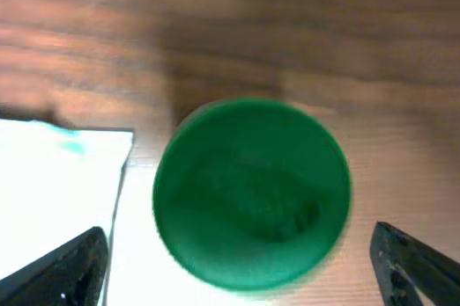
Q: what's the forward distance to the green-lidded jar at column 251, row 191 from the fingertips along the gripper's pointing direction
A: About 0.6 centimetres, forward only.
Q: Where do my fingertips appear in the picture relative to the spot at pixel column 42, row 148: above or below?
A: In the picture, the fingertips are below the spot at pixel column 42, row 148.
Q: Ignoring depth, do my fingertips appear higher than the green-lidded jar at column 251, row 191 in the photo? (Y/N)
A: N.
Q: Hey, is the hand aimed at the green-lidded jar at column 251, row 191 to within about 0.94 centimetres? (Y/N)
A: N
